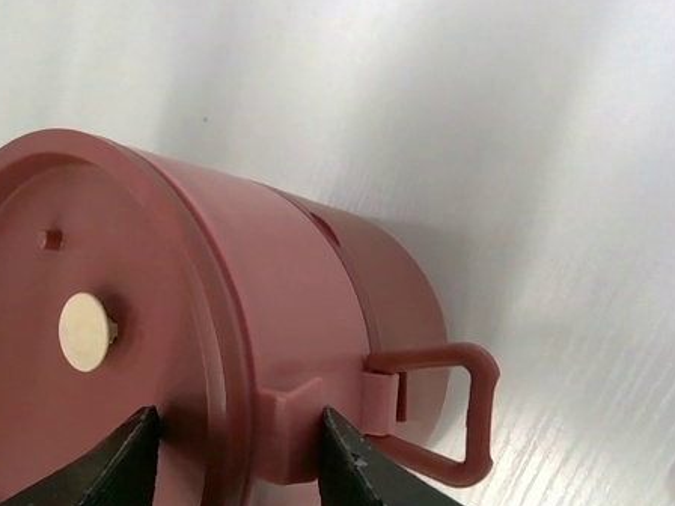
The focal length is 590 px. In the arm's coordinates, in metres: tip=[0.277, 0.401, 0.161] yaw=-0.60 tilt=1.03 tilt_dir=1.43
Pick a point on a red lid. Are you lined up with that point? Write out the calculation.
Red lid: at (64, 217)
Where the gripper would land if lowered straight down: (235, 416)
Gap right in the picture ≈ -0.051 m
Gap up in the picture ≈ 0.053 m
Picture right, in the arm's axes = (cos(yaw), sin(yaw)) = (cos(-0.60), sin(-0.60)) = (0.825, -0.565)
Picture up, in the arm's axes = (-sin(yaw), cos(yaw)) = (0.565, 0.825)
Move = gap right × picture right + gap up × picture up = -0.051 × (0.825, -0.565) + 0.053 × (0.565, 0.825) = (-0.012, 0.073) m
Goal = tip + move = (0.277, 0.401) + (-0.012, 0.073) = (0.265, 0.474) m
Distance to move = √((-0.012)² + 0.073²) = 0.074 m
Lined up (within 0.02 m)? 0.074 ≥ 0.02, so no
